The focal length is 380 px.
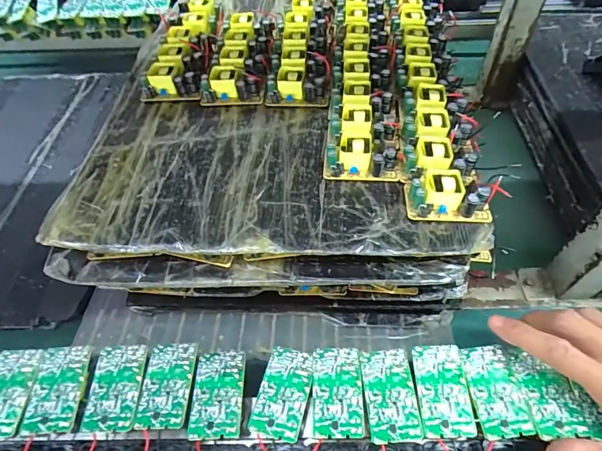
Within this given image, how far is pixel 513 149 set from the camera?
21.53 inches

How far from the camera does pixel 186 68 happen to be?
401 mm

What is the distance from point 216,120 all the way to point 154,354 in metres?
0.221

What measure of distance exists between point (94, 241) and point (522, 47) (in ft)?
1.931

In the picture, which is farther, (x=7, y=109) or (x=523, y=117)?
(x=7, y=109)

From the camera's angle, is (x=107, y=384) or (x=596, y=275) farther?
(x=596, y=275)

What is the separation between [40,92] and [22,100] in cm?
3.3

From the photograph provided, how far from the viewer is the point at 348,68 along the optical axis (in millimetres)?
377

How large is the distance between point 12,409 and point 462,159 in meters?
0.398

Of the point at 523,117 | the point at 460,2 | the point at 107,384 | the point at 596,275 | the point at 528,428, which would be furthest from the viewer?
the point at 460,2

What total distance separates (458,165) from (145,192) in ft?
0.848

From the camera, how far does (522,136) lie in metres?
0.547

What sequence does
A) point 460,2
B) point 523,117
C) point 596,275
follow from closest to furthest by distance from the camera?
point 596,275, point 523,117, point 460,2

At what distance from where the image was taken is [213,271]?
1.022 ft

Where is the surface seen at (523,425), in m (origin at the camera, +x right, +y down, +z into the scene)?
(0.159, 0.142, 0.259)

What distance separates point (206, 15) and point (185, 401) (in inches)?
16.77

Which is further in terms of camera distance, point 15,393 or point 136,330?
point 136,330

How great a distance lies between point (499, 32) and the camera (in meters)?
0.523

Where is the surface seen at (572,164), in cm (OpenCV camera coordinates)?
(32.1, -7.2, 42.6)

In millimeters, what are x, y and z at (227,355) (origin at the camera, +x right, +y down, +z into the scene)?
(-59, 106, 311)

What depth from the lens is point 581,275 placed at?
354 millimetres

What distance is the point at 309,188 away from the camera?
31.5cm

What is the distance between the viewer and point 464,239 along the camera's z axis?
0.275 metres
